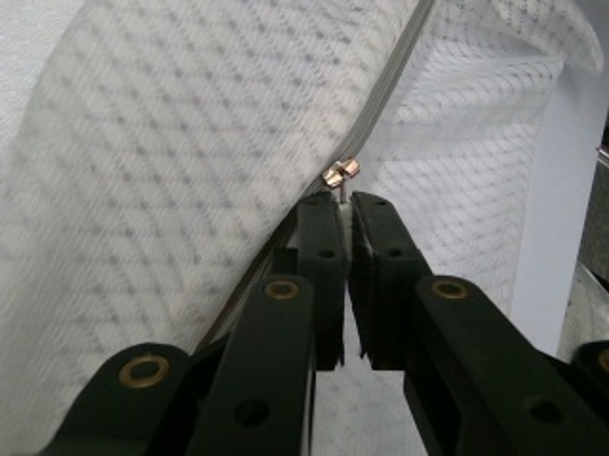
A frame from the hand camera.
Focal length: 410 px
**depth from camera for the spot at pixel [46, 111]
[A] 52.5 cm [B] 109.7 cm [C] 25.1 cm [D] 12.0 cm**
D

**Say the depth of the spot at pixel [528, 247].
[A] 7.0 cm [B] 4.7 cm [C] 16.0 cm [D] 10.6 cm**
C

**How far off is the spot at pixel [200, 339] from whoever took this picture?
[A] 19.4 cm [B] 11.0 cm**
B

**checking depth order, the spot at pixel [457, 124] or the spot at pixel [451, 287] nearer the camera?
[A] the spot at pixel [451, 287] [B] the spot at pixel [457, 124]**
A

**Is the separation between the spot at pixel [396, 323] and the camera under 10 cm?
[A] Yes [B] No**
A

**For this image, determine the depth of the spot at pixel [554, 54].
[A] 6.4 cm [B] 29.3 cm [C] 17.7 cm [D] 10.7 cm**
C

